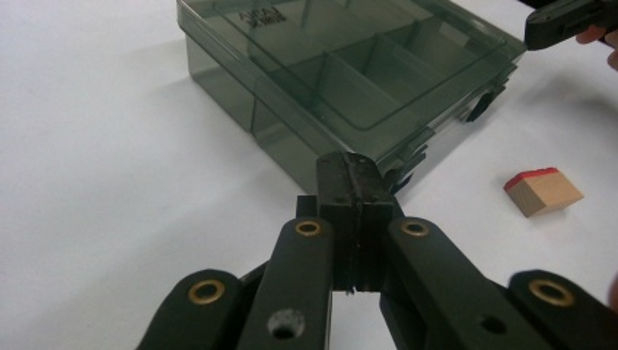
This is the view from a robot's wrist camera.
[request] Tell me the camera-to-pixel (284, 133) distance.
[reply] 147 mm
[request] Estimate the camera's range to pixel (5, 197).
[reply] 126 mm
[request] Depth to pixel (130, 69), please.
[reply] 186 mm
